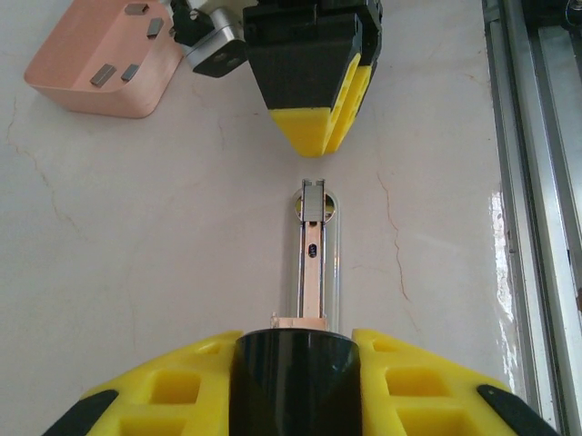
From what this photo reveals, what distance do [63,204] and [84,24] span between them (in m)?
0.21

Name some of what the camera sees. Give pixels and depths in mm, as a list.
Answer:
- staples (103, 75): 372 mm

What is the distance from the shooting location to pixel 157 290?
0.878 ft

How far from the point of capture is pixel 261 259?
26.2 centimetres

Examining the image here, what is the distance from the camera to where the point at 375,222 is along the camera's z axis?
0.841ft

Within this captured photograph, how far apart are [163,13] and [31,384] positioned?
0.39m

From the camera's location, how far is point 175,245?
0.28 m

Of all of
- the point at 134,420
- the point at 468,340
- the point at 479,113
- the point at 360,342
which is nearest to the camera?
the point at 134,420

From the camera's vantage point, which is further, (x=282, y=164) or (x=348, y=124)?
(x=282, y=164)

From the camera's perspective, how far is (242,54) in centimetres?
23.9

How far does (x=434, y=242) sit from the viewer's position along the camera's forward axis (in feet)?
0.80

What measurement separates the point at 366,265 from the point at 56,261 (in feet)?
0.83

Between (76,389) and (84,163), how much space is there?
0.20 m

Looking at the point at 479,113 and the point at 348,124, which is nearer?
the point at 348,124

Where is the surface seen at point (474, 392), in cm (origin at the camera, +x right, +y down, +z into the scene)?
(3.2, 3.0, 6.1)

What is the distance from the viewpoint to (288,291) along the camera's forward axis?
0.813 feet

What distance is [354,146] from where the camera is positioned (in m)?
0.28

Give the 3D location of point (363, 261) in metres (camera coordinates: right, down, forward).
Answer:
(0.049, 0.030, 0.246)
